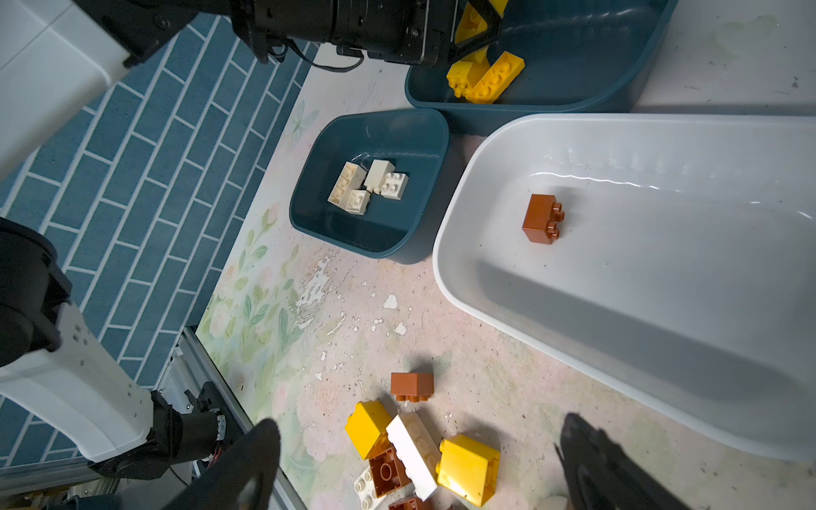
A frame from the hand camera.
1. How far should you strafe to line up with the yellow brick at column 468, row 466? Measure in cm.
That's 4.4 centimetres to the right.
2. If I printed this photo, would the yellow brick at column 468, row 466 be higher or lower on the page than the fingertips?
The yellow brick at column 468, row 466 is lower in the photo.
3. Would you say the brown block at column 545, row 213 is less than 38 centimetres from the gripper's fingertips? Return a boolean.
true
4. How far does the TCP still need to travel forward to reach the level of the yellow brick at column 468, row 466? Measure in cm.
7.3 centimetres forward.
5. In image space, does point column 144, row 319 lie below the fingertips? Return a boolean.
False.
